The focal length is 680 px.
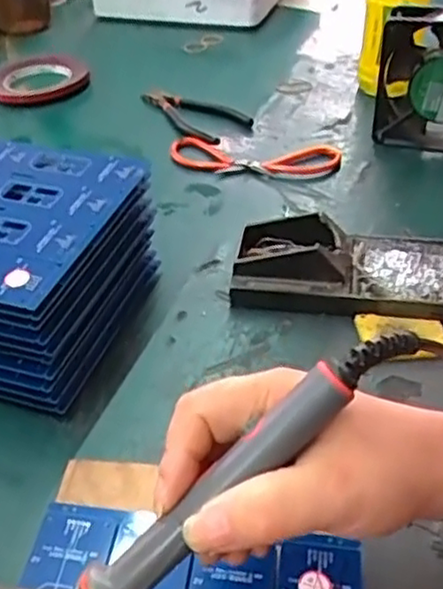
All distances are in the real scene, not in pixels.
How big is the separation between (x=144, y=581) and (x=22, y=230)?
255mm

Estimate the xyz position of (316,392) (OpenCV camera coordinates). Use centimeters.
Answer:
(3.5, 3.6, 25.4)

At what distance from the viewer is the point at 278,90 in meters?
0.765

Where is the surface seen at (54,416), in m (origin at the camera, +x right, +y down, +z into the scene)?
(-0.107, 0.078, 0.431)

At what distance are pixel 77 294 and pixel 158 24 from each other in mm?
678

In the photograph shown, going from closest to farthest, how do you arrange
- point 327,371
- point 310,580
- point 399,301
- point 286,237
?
point 327,371 < point 310,580 < point 399,301 < point 286,237

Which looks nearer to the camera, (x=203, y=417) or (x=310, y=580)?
(x=203, y=417)

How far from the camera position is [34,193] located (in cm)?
47.6

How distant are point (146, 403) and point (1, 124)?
1.670 feet

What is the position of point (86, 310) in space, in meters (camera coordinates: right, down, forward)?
(-0.090, 0.011, 0.448)

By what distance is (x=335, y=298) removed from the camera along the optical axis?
1.605 feet

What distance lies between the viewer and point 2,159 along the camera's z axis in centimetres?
51.1

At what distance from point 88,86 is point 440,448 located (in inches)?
28.12

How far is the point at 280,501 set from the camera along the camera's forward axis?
0.244 metres

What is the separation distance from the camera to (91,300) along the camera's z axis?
453 mm

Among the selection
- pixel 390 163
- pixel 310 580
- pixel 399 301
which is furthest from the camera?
pixel 390 163

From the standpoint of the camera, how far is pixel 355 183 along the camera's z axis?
624 millimetres

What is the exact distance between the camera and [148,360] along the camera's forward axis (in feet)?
1.536

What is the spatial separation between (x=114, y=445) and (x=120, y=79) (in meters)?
0.586

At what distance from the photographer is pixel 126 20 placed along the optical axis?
1.016 meters

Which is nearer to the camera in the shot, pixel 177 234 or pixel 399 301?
pixel 399 301

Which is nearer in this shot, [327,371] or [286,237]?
[327,371]
